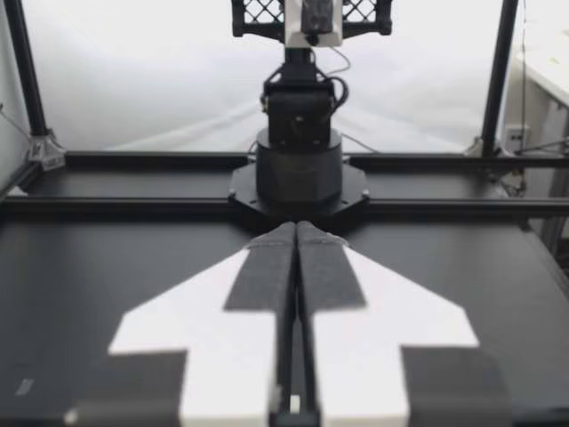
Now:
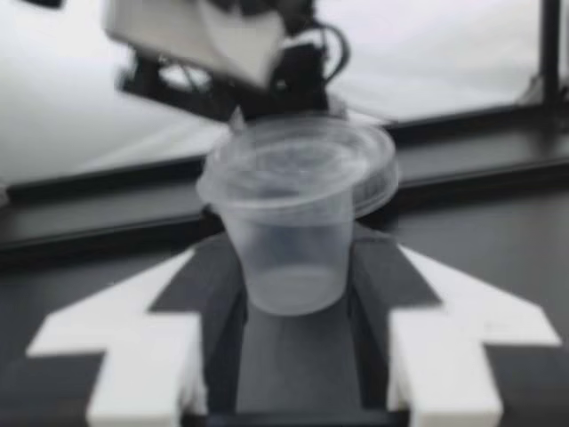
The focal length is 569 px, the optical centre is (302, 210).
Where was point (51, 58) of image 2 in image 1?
[113, 57]
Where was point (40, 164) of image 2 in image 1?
[87, 138]
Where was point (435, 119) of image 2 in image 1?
[402, 156]
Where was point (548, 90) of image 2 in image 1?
[486, 148]
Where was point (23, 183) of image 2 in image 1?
[79, 152]
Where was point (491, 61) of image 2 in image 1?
[450, 118]
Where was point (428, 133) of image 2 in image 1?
[395, 166]
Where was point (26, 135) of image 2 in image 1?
[81, 114]
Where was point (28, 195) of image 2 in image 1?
[83, 162]
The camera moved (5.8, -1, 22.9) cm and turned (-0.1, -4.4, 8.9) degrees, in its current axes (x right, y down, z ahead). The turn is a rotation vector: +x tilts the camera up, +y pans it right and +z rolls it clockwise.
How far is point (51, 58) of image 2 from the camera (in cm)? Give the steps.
Same point in image 1: (113, 57)
Lens distortion: small
Corrected for the turn = (113, 57) rotated by (0.1, 4.4, -8.9) degrees = (139, 87)
Shift in x = 139 − 51 = 88 px
Pixels from centre = 139 − 302 = -163 px
Depth = (focal length × move right − pixels from centre × move ahead) / shift = (569 × 5.8 − (-163) × 22.9) / 88 = (3300.2 − (-3732.7)) / 88 = 7032.9 / 88 = 79.9 cm
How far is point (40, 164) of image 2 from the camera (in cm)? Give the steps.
Same point in image 1: (87, 138)
Lens distortion: small
Corrected for the turn = (87, 138) rotated by (0.1, 4.4, -8.9) degrees = (127, 169)
Shift in x = 127 − 40 = 87 px
Pixels from centre = 127 − 302 = -175 px
Depth = (focal length × move right − pixels from centre × move ahead) / shift = (569 × 5.8 − (-175) × 22.9) / 87 = (3300.2 − (-4007.5)) / 87 = 7307.7 / 87 = 84.0 cm
